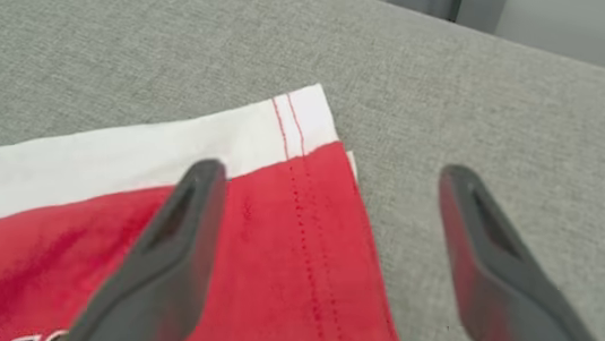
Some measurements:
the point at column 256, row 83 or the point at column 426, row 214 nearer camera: point at column 426, row 214
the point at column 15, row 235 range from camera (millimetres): 171
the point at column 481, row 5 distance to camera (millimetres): 522
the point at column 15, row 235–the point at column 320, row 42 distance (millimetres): 128
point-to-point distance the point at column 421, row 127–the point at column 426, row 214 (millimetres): 36
